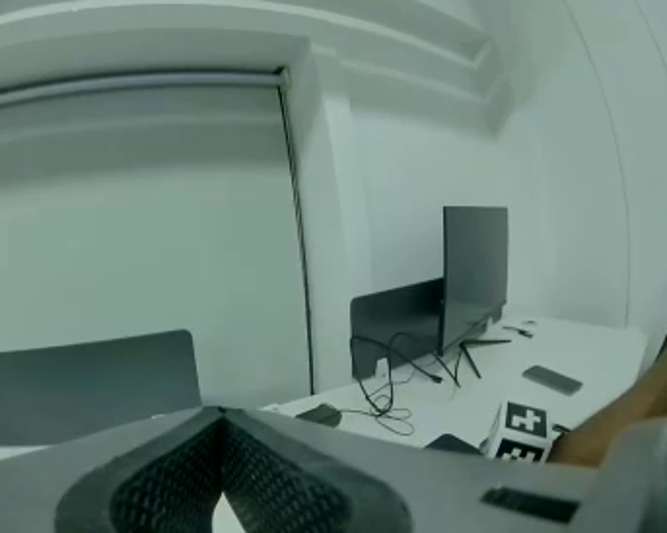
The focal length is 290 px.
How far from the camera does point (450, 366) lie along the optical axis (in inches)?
36.46

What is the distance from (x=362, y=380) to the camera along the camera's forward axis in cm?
85.2

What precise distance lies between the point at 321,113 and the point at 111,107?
2.135 feet

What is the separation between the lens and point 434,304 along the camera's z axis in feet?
3.27

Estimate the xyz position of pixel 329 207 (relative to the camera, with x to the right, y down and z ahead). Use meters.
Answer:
(-0.008, -0.177, 0.893)

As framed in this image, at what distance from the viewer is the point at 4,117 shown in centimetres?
44.4

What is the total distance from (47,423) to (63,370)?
0.14m

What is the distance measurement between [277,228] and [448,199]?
66.2cm

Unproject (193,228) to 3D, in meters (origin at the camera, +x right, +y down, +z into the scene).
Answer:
(-0.415, -0.119, 0.809)

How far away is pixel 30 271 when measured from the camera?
52.7 cm

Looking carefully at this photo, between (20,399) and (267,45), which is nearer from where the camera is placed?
(20,399)

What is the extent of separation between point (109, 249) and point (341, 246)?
2.243 ft

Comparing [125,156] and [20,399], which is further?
[125,156]

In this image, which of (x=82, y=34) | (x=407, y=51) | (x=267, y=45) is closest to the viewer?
(x=82, y=34)

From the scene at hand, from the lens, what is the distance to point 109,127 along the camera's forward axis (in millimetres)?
646

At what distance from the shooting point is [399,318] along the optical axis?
0.91 meters

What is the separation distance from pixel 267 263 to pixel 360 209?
34.2 cm

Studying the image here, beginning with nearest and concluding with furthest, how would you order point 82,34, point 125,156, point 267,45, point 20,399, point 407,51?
point 20,399 < point 82,34 < point 125,156 < point 267,45 < point 407,51

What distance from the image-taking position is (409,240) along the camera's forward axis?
1029mm

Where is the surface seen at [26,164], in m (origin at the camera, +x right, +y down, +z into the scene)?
(-0.850, -0.317, 0.503)

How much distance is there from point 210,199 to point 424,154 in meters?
0.78

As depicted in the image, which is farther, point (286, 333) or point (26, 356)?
point (286, 333)

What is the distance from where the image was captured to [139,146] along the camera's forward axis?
70.1cm
